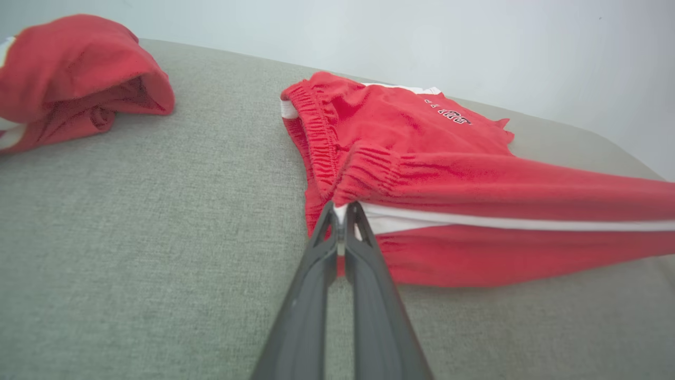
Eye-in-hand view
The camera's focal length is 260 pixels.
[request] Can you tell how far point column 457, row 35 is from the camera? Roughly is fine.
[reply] 56 centimeters
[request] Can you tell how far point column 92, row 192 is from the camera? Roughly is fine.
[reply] 15 centimeters
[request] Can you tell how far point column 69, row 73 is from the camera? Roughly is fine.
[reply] 14 centimeters
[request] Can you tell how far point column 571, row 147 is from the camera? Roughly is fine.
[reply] 37 centimeters
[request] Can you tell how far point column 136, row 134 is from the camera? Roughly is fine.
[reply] 19 centimeters
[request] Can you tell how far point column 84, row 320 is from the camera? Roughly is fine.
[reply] 11 centimeters
